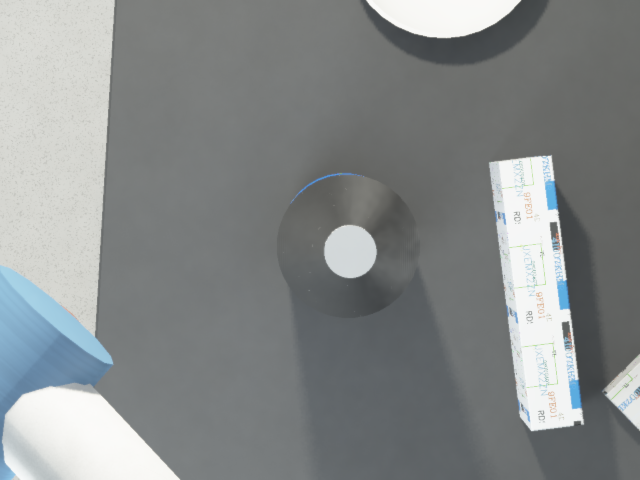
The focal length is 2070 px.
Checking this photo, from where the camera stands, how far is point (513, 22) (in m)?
1.498

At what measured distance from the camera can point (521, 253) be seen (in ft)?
4.661

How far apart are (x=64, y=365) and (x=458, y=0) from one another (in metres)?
0.565

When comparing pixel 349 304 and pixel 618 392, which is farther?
pixel 618 392

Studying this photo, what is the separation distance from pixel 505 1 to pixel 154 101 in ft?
0.860

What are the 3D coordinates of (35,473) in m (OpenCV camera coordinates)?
(-0.141, 0.115, 1.024)

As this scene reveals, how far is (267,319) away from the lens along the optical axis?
1.505m

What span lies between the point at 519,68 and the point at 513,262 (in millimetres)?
160

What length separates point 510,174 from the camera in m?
1.419

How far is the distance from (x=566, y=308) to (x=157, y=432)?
0.314 m

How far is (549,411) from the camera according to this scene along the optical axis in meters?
1.425

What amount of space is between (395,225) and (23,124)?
126.1 centimetres

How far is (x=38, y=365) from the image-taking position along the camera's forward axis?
1.024m

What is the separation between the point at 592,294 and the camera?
1505 mm

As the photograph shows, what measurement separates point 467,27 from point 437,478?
0.327 m

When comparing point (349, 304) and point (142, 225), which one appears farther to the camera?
point (142, 225)

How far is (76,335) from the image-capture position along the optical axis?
1.050 meters

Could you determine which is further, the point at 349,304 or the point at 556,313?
the point at 556,313

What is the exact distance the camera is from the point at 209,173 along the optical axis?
150.1 cm

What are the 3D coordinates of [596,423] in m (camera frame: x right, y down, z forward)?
(0.201, 0.134, 1.508)

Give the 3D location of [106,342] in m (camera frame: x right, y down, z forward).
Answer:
(-0.155, 0.074, 1.506)
